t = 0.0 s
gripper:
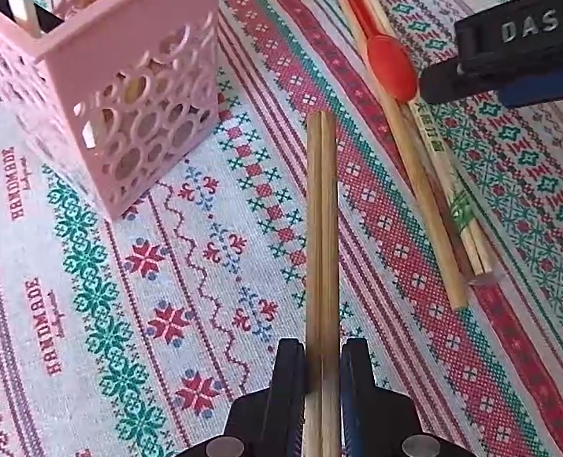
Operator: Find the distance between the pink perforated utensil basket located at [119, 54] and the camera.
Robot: 5.3 in
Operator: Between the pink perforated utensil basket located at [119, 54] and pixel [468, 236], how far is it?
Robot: 6.2 in
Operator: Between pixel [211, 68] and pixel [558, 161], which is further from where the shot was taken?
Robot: Pixel [558, 161]
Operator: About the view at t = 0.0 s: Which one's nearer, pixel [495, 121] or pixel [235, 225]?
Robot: Pixel [235, 225]
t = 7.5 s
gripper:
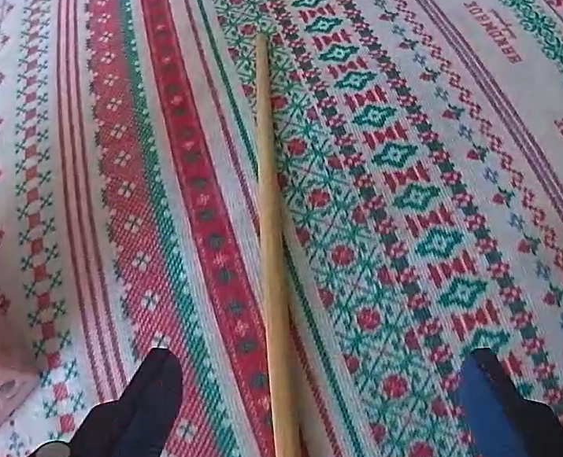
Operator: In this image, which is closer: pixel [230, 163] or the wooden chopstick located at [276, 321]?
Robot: The wooden chopstick located at [276, 321]
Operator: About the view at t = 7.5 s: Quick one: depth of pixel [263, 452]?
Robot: 5.2 in
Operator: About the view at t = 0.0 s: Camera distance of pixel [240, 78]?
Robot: 9.3 in
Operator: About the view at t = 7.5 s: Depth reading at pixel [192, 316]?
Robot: 6.0 in
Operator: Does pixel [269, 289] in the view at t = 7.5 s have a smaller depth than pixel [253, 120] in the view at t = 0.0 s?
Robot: Yes
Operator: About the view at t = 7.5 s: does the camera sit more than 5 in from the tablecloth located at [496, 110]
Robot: Yes
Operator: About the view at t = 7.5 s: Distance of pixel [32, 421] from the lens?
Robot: 5.7 in
